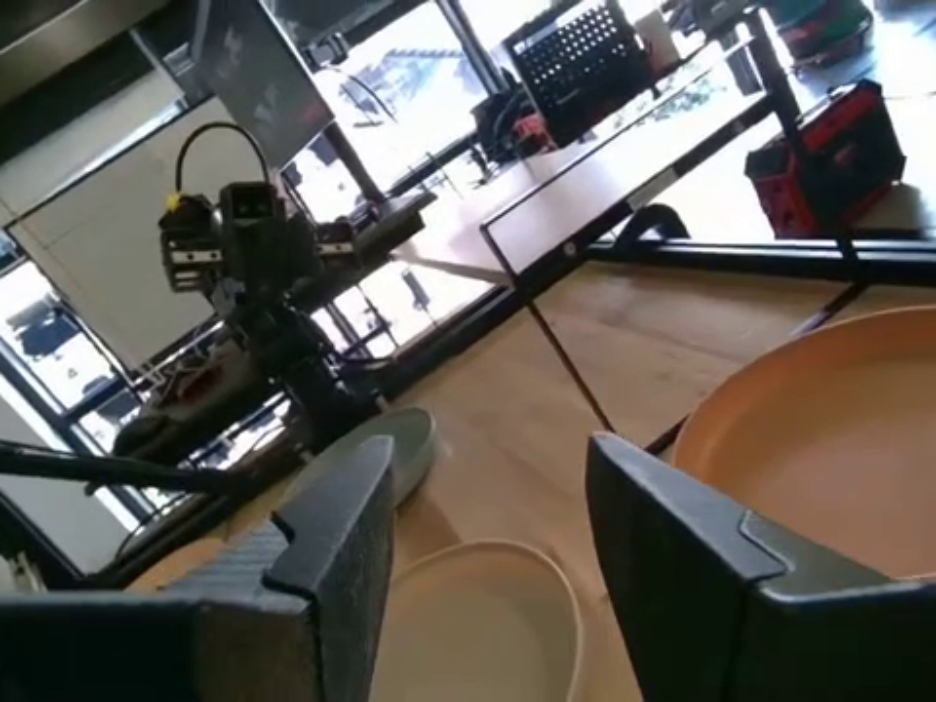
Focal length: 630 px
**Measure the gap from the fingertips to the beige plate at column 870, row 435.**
0.296 metres

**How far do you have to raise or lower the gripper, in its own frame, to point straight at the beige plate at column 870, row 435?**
down: 0.095 metres

